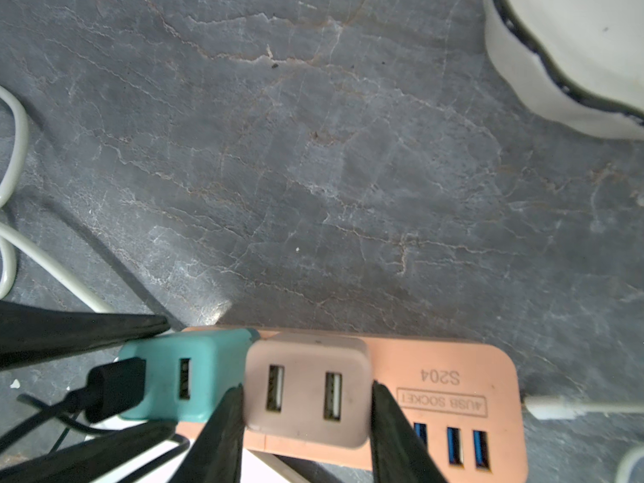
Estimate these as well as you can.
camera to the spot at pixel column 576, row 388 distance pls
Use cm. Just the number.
14.3

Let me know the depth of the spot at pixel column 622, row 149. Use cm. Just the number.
13.4

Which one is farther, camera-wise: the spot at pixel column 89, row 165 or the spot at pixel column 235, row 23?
spot at pixel column 89, row 165

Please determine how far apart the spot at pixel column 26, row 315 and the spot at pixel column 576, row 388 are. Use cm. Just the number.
21.8

